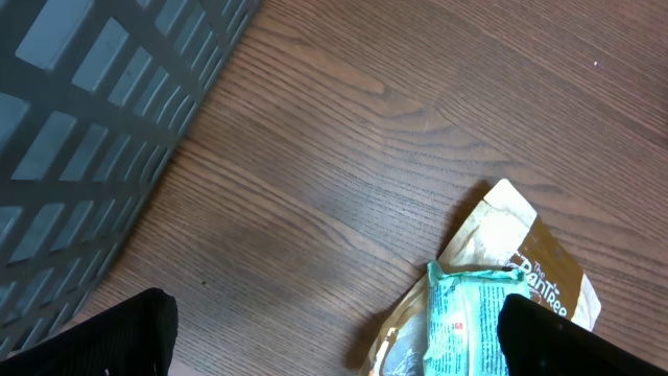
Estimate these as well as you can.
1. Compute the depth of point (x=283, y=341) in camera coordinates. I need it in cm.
28.1 cm.
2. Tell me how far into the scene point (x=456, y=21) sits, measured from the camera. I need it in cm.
30.2 cm.
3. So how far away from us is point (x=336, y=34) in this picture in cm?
29.1 cm.
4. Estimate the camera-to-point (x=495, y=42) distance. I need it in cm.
30.4 cm.
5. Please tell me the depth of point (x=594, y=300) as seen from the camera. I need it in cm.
29.4 cm.
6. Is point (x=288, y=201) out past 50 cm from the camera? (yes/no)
No.
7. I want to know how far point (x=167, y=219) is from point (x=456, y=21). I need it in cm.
30.3 cm.
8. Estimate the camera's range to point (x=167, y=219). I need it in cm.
27.5 cm.
